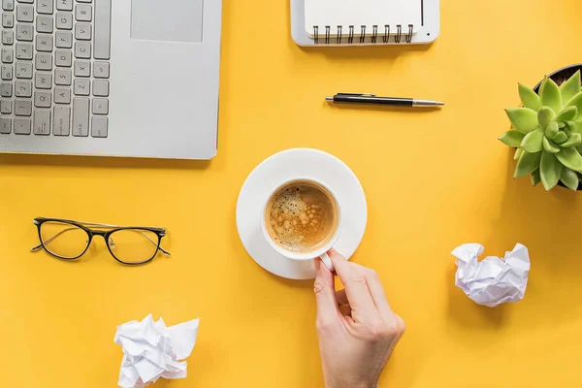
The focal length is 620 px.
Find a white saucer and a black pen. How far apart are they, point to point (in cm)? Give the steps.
White saucer: pixel (288, 172), depth ≈ 66.9 cm
Black pen: pixel (381, 100), depth ≈ 68.1 cm
Offset across the image ≈ 13.0 cm
Depth offset = 68.1 - 66.9 = 1.2 cm
Total distance = sqrt(offset across the image^2 + depth offset^2) = sqrt(13.0^2 + 1.2^2) = 13.1 cm
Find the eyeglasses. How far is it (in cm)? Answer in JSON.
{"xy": [113, 235], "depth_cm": 68.7}
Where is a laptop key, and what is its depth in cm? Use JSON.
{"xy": [80, 116], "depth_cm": 64.0}
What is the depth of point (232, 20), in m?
0.685
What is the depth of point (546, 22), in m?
0.691
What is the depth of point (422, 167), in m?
0.695
